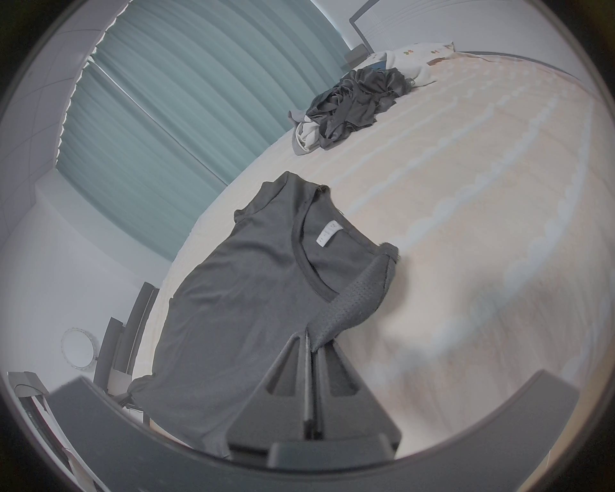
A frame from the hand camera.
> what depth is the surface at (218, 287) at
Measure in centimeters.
~28.0 cm.
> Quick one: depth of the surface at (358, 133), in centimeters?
~30.1 cm.
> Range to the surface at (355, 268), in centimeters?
~14.0 cm.
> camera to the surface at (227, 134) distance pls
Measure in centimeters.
~124.0 cm.
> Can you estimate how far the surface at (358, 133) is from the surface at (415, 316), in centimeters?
~35.5 cm.
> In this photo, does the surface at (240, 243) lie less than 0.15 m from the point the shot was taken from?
Nope.
